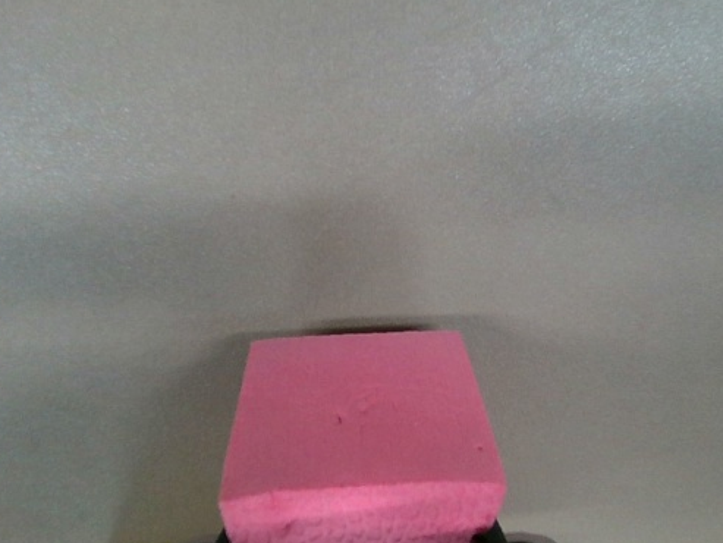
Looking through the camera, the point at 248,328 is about 18.3 cm away.
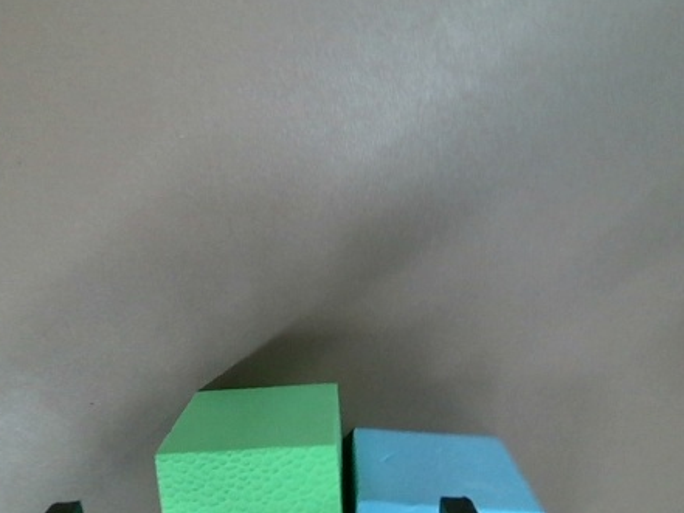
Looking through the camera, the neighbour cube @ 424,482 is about 20.9 cm away.
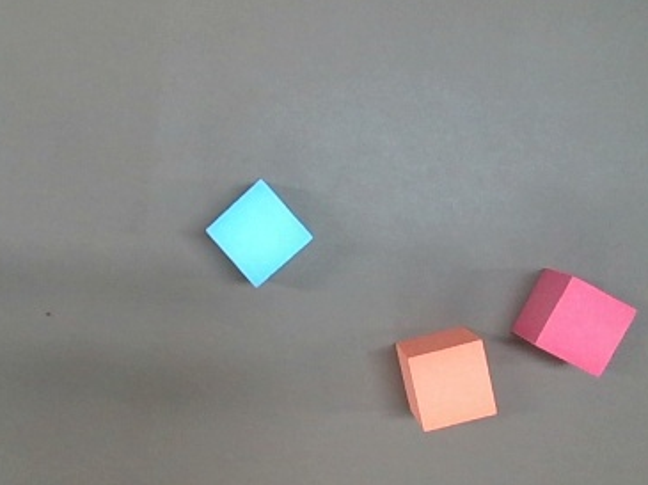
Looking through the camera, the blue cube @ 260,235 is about 52.8 cm away.
